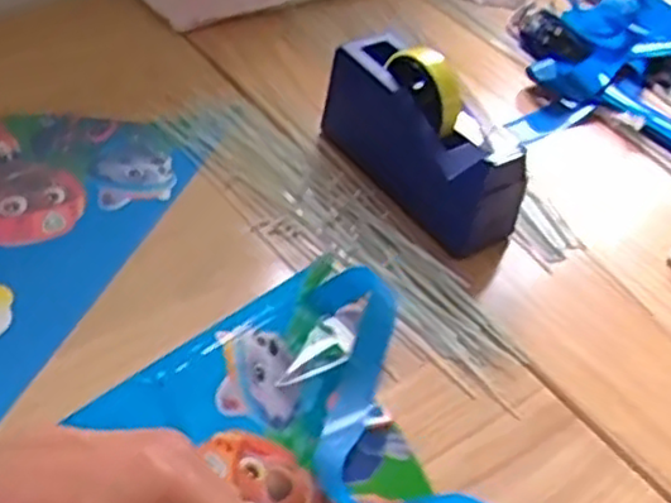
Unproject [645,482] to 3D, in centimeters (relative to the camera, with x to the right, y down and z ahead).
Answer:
(21.2, 15.8, 57.6)

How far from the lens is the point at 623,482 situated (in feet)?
1.881

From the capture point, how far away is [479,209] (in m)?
0.691

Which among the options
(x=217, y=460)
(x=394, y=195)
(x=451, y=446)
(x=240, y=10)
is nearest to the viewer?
(x=217, y=460)

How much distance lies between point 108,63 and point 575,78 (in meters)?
0.480

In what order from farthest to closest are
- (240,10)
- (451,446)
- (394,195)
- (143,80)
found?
(240,10) > (143,80) > (394,195) > (451,446)

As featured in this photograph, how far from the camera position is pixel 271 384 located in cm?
58.5

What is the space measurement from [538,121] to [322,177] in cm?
26.3

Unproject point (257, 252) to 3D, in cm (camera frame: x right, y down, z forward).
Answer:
(-6.5, 0.1, 69.8)

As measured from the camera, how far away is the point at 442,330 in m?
0.648

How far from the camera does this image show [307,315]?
635 millimetres

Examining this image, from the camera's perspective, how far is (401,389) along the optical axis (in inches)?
24.09

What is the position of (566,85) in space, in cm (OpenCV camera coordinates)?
(24.2, -17.4, 87.8)

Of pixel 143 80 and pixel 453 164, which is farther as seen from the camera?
pixel 143 80

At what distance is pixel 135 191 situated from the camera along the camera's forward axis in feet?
2.361

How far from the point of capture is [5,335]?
1.983 feet

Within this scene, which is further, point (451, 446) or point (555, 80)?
point (555, 80)

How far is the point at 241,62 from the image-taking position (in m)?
0.882

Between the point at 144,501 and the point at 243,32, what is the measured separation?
75.7cm

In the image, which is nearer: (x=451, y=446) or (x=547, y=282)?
(x=451, y=446)

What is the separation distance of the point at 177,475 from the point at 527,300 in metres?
0.481

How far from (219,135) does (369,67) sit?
0.524 ft

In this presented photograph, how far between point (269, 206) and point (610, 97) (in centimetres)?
40.3
